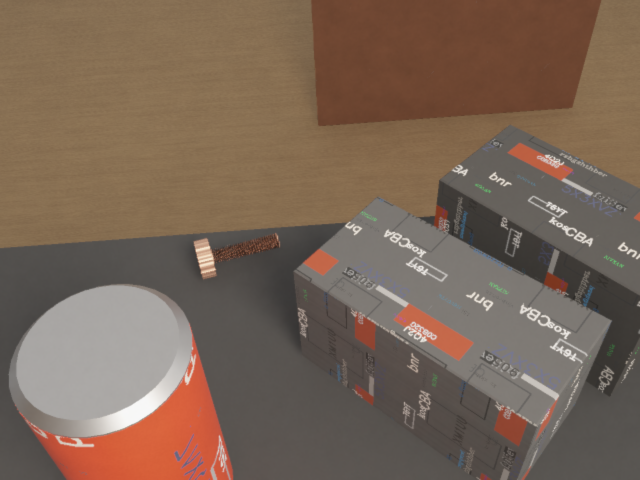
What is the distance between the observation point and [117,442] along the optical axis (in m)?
0.238

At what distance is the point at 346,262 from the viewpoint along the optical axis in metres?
0.339

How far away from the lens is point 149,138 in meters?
2.021

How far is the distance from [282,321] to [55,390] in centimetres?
18.1

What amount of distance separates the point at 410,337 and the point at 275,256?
155mm

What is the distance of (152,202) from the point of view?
1835mm

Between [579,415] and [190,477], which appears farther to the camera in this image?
[579,415]

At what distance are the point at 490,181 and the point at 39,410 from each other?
0.794ft

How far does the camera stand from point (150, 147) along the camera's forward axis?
1.993m

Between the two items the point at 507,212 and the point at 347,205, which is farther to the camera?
the point at 347,205

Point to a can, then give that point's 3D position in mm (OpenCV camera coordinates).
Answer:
(119, 389), at (-69, 51, 239)

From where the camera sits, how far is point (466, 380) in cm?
29.2

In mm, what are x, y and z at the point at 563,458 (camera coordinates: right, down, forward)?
(120, 108, 344)

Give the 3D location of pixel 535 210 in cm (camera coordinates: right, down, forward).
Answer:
(10.8, -1.5, 35.0)

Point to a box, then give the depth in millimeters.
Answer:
(446, 339), 306 millimeters

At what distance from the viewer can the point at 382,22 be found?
179.5 cm

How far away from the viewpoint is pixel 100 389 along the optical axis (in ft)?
0.787

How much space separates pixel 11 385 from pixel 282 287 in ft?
0.657

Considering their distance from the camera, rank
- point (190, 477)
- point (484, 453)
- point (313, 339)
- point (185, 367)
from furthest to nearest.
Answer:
1. point (313, 339)
2. point (484, 453)
3. point (190, 477)
4. point (185, 367)
